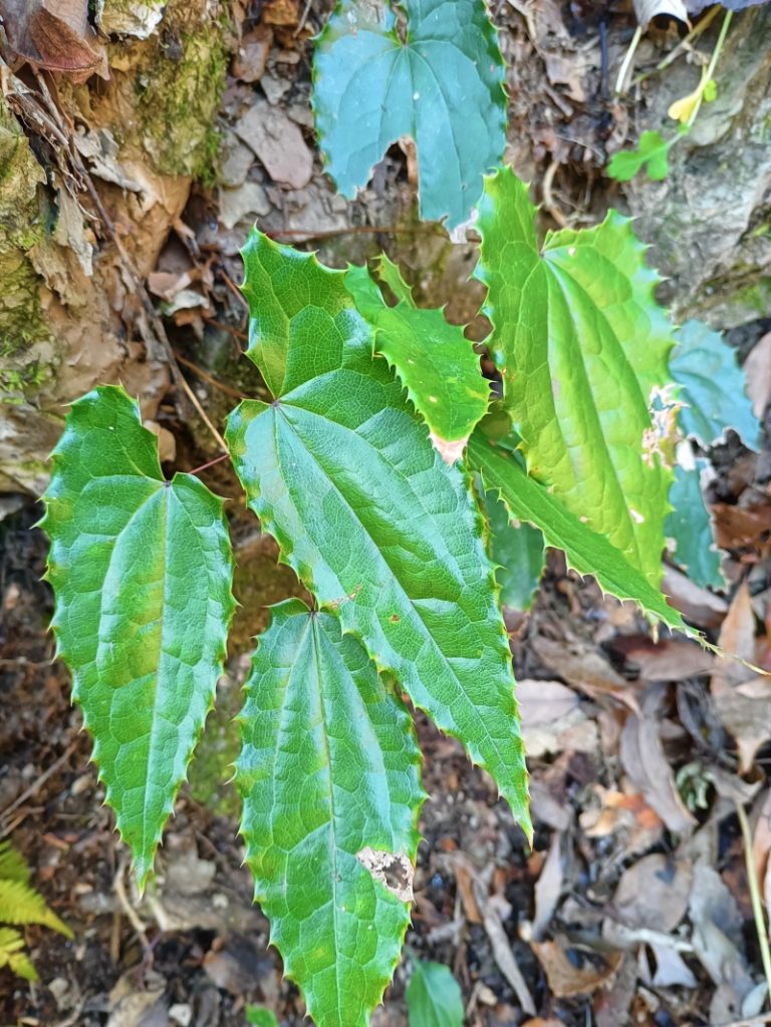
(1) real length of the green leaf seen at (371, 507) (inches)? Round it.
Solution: It measures roughly 5 inches.
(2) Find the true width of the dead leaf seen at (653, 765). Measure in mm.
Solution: Close to 13 millimeters.
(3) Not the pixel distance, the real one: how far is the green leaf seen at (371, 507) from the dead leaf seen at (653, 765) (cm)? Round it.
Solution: The distance is about 17 centimeters.
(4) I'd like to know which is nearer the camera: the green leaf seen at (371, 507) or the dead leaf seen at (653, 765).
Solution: That's the green leaf.
